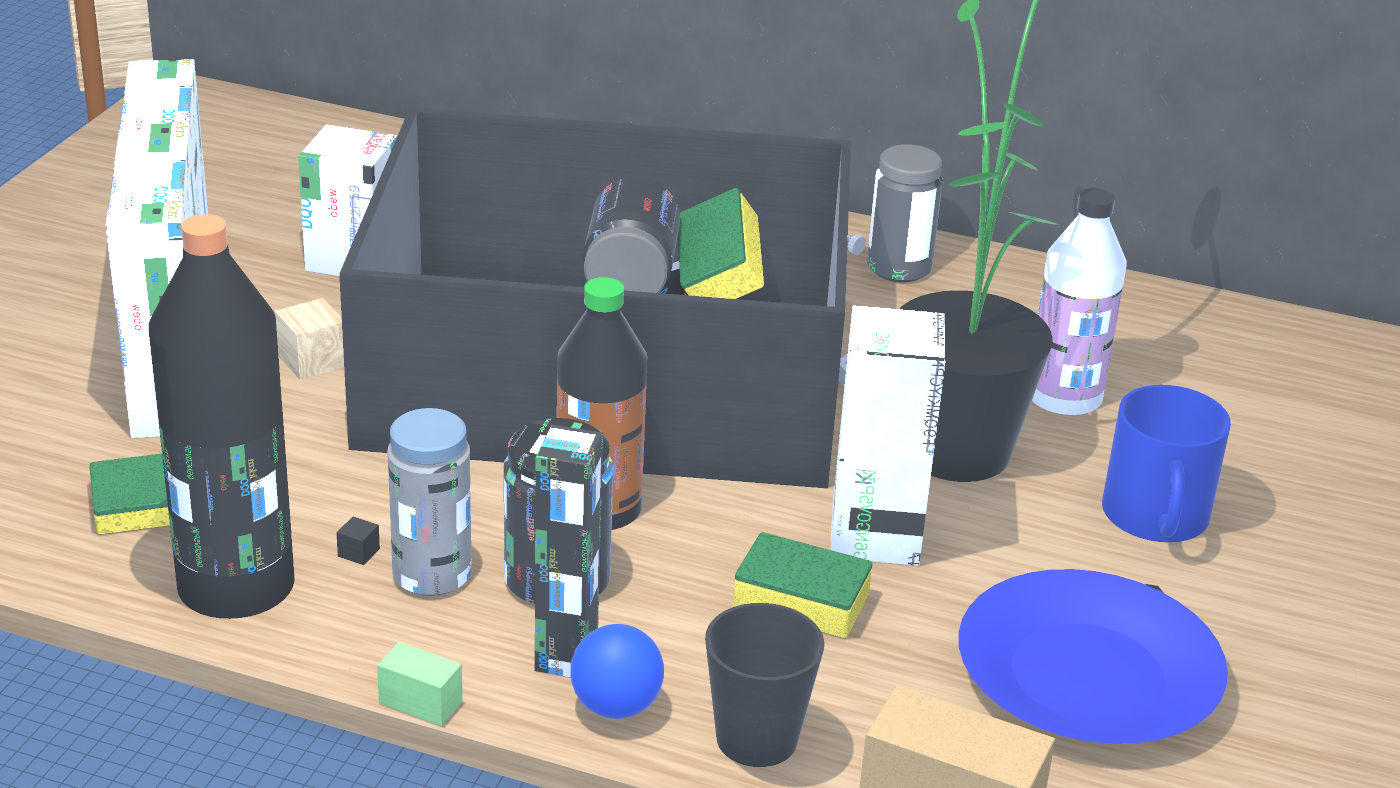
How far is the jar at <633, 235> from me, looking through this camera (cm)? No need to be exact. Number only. 183
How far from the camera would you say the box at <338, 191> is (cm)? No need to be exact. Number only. 199
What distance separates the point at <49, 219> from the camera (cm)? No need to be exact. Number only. 211
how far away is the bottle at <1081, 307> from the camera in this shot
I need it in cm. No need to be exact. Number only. 184
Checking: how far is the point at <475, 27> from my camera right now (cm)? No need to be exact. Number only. 223
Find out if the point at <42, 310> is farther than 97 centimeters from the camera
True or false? true
